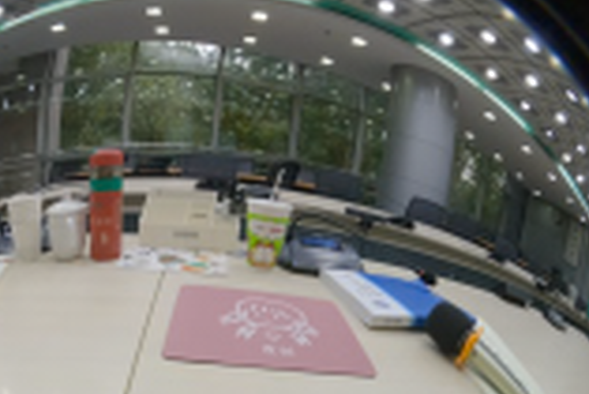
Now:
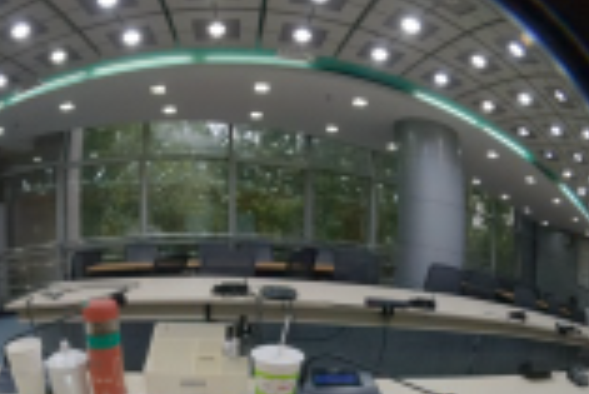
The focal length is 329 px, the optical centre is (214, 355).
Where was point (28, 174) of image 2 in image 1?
[9, 93]
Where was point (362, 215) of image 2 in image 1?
[347, 147]
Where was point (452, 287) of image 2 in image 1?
[432, 220]
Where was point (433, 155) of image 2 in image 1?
[428, 101]
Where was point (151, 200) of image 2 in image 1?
[133, 116]
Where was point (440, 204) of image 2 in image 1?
[429, 145]
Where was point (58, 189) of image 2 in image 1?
[39, 105]
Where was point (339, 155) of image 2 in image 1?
[331, 87]
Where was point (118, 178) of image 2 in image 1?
[99, 95]
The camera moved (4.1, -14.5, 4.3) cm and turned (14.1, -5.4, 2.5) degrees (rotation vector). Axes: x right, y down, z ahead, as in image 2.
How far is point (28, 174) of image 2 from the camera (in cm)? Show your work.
Match in image 1: (9, 93)
Lens distortion: too large to triangulate
Depth ~ 425.1 cm
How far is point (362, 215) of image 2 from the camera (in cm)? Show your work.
Match in image 1: (347, 147)
Lens distortion: too large to triangulate
Depth ~ 497.4 cm
